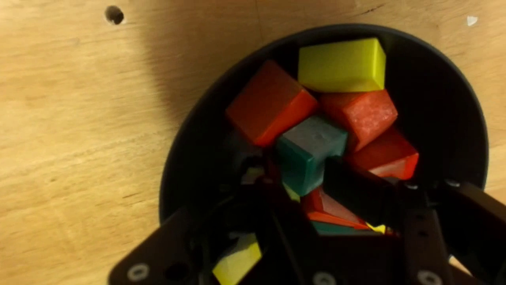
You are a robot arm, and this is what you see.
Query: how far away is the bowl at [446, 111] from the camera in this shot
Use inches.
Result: ~6.0 in
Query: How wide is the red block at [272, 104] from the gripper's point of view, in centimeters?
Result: ~3.8 cm
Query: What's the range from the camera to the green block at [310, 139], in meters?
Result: ~0.147 m
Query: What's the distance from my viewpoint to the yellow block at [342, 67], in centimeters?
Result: ~13.3 cm
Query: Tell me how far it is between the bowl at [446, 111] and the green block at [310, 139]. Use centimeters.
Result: ~7.4 cm
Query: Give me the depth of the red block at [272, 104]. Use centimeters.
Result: ~14.6 cm
